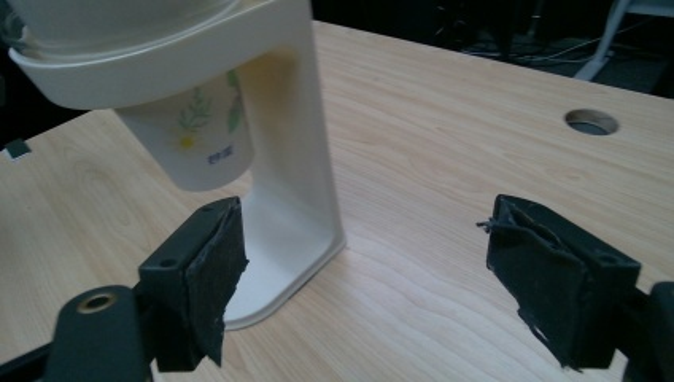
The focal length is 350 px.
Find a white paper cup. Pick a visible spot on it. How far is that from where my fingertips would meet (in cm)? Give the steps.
Where the fingertips would meet: at (363, 211), depth ≈ 11.2 cm
White paper cup: at (188, 126), depth ≈ 16.2 cm
Forward = object depth − fingertip depth = 16.2 − 11.2 = 5.0 cm
Right of the fingertips ≈ -7.8 cm
Down from the fingertips ≈ -3.7 cm
Straight-line distance = √(forward² + right² + down²) = √(5.0² + (-7.8)² + (-3.7)²) = 10.0 cm
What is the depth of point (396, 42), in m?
0.559
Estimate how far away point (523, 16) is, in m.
1.824
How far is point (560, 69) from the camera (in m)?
1.599
